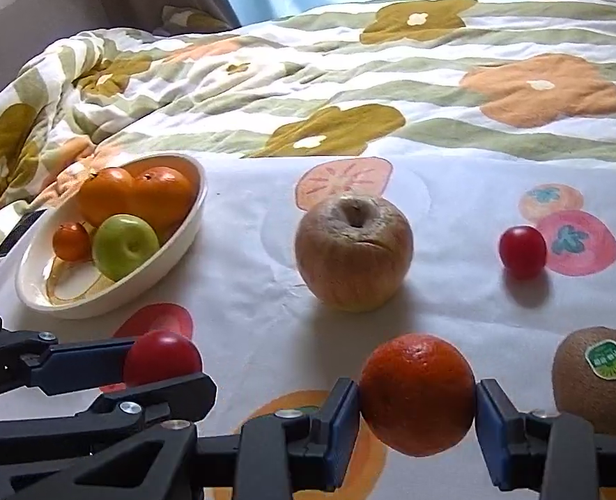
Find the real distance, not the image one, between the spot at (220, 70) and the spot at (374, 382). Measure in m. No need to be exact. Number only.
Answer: 1.21
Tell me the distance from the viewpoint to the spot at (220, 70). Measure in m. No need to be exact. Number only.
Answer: 1.22
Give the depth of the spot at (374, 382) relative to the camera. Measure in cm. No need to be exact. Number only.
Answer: 14
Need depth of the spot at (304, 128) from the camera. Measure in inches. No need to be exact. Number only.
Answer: 35
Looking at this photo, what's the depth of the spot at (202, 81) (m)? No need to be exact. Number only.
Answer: 1.21
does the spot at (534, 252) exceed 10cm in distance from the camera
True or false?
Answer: True.
